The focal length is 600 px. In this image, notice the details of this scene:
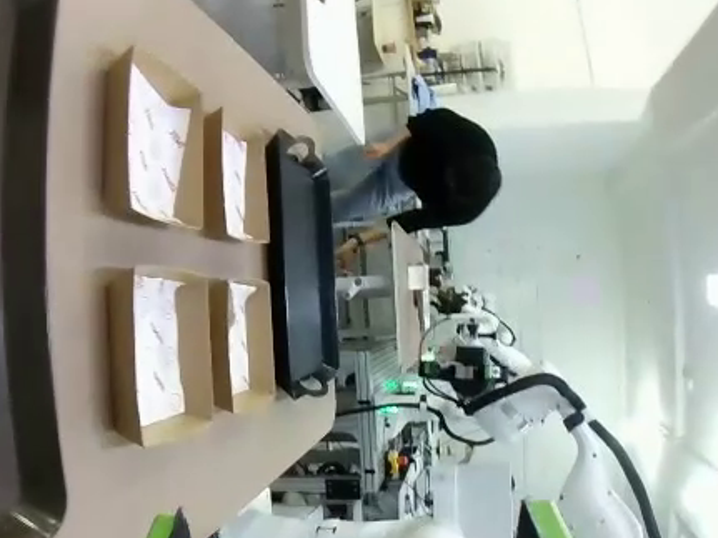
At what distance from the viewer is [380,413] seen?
8.317 ft

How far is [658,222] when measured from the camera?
3.964 m

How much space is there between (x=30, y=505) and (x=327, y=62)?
122.1 centimetres

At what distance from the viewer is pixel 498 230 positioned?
4.702 metres

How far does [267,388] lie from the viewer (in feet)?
2.550

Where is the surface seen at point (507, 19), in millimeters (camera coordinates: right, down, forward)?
(1195, -2044, 4530)

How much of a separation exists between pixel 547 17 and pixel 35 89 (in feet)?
15.835

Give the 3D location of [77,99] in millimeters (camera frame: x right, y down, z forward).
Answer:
(-218, -136, 424)

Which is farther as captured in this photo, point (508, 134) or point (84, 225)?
point (508, 134)

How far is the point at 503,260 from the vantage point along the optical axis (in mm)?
4688

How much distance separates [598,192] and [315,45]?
383.8cm

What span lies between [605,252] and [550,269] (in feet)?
1.540

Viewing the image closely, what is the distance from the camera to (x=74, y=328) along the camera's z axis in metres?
0.407

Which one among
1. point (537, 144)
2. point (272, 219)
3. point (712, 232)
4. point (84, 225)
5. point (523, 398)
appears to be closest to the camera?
point (84, 225)

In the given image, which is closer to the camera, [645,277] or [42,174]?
[42,174]

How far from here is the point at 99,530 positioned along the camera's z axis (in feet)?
1.313

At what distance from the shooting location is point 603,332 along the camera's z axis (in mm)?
4481

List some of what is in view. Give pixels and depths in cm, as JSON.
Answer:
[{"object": "large black tray", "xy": [305, 265], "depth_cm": 98.8}]
